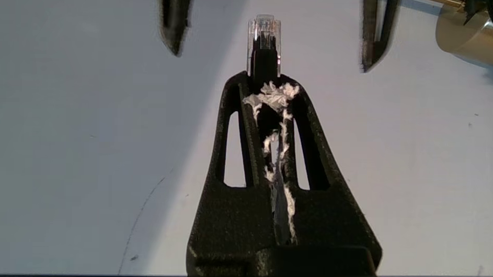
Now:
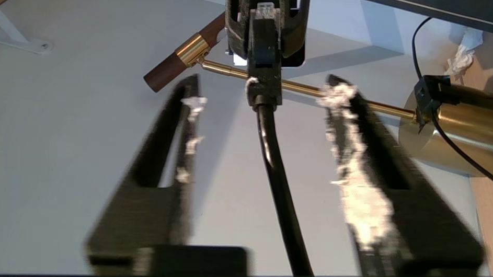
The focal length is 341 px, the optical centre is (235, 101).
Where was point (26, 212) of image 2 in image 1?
[21, 108]
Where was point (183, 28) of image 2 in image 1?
out of view
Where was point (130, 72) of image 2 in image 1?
out of view
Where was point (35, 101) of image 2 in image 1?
out of view
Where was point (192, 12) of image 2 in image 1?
out of view
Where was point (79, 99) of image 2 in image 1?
out of view
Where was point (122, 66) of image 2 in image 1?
out of view
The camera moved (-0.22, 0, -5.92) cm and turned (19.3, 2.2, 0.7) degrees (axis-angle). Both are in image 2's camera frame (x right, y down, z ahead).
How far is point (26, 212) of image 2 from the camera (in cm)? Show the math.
Match in image 1: (21, 108)
Lens distortion: small
With the camera's turn undone = (21, 108) rotated by (-19.3, -2.2, -0.7) degrees = (-13, 233)
Disparity in x = -13 − 26 = -39 px
Pixels from centre = -13 − 235 = -248 px
Depth = (focal length × move right − pixels from centre × move ahead) ÷ disparity = (341 × (-0.22) − (-248) × (-5.92)) ÷ (-39) = (-75.02 − 1468.16) ÷ (-39) = -1543.18 ÷ (-39) = 39.6 cm
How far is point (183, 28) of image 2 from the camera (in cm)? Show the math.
Match in image 1: out of view, so can't triangulate
Depth by eye ≈ 64.4 cm
